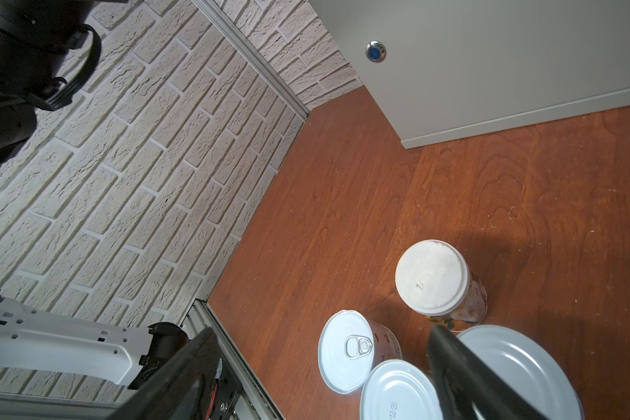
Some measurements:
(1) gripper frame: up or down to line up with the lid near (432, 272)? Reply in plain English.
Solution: Move down.
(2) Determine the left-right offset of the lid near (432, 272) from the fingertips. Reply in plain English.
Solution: From here, 10.4 cm right.
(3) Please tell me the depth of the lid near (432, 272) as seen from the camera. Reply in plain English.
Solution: Its depth is about 21.7 cm.
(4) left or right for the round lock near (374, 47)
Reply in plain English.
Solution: Looks like right.
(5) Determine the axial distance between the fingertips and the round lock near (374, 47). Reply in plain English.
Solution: Something like 29.1 cm.
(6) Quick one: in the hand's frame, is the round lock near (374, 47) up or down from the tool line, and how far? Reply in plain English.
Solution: You'd move 12.0 cm up.
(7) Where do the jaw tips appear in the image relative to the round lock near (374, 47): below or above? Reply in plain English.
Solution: The jaw tips appear below the round lock near (374, 47) in the image.
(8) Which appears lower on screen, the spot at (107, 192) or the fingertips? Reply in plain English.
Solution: In the image, the fingertips appear lower than the spot at (107, 192).
